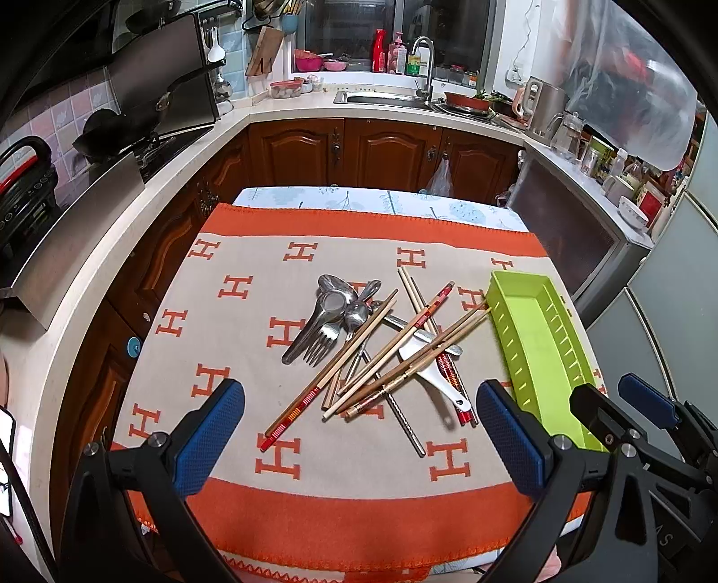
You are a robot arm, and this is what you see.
Quick one: the point at 565,150 or the point at 446,407, which is farther out from the camera?
A: the point at 565,150
B: the point at 446,407

A

Quick one: the white ceramic spoon seen at 433,375 or the point at 513,305, which is farther out from the camera?
A: the point at 513,305
B: the white ceramic spoon seen at 433,375

A

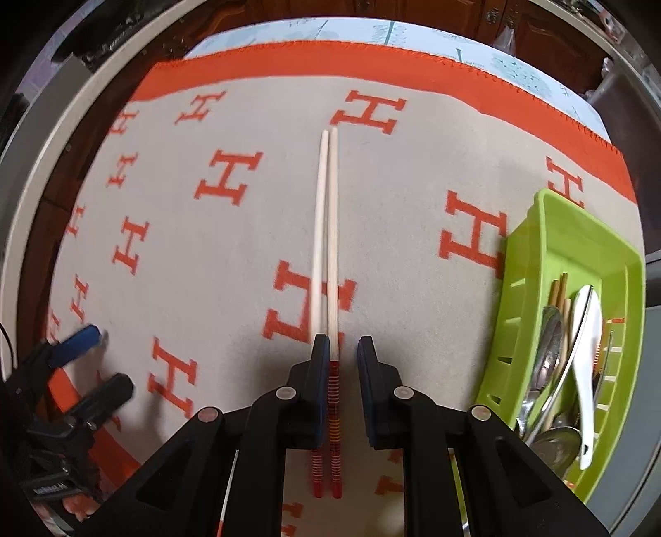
Quick one: the orange-and-grey H-patterned cloth seen at 231,256 or the lime green tray seen at 533,264, which is farther out from the camera?
A: the orange-and-grey H-patterned cloth
B: the lime green tray

A

Quick one: the point at 315,377 or the point at 395,129, which is farther out from the camera?
A: the point at 395,129
B: the point at 315,377

A

